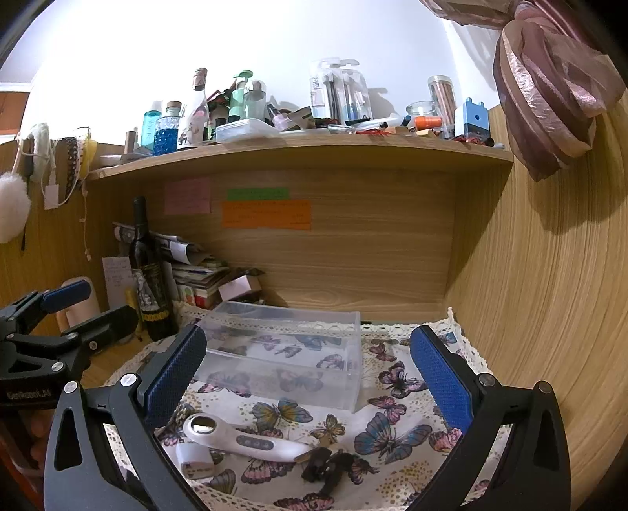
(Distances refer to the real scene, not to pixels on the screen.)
The distance of pixel (258, 400) from pixel (254, 219) is about 374 millimeters.
Pixel (314, 339) sits 456 millimeters from the camera.
In the comparison between pixel (258, 400) and pixel (254, 219), the closer to the camera is pixel (258, 400).
The range from the camera to pixel (364, 151) is 295 millimeters.
